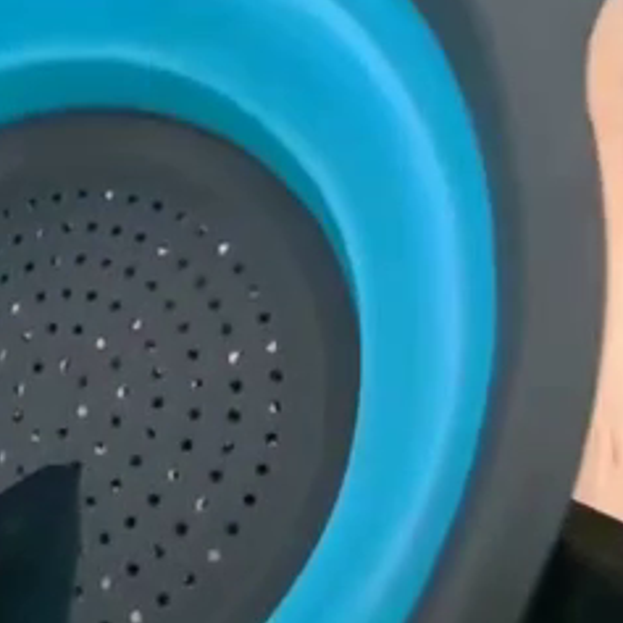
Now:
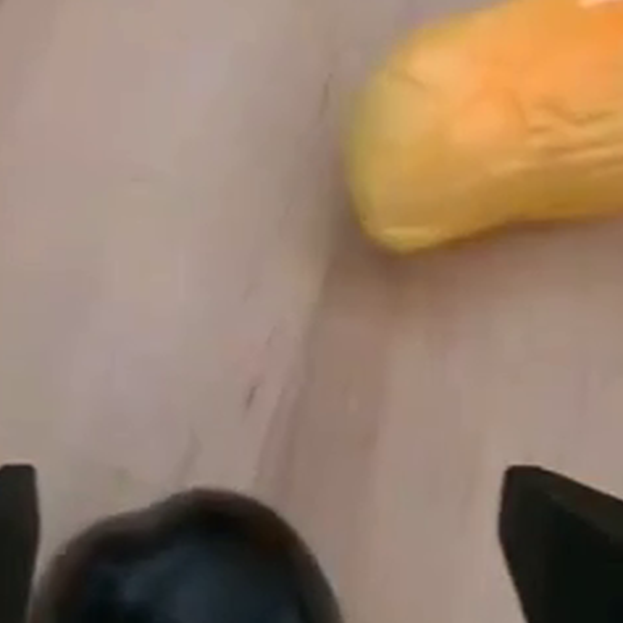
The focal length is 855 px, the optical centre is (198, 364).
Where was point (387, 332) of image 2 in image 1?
out of view
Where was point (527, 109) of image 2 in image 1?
out of view
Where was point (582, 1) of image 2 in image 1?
out of view
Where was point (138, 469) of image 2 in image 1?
out of view
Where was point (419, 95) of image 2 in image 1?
out of view
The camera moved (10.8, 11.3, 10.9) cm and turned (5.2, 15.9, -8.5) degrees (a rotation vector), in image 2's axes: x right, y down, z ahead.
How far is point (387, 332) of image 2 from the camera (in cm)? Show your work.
In image 1: out of view, so can't triangulate
Estimated depth ≈ 21.1 cm
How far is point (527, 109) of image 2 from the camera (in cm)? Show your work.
In image 1: out of view, so can't triangulate
Estimated depth ≈ 18.6 cm
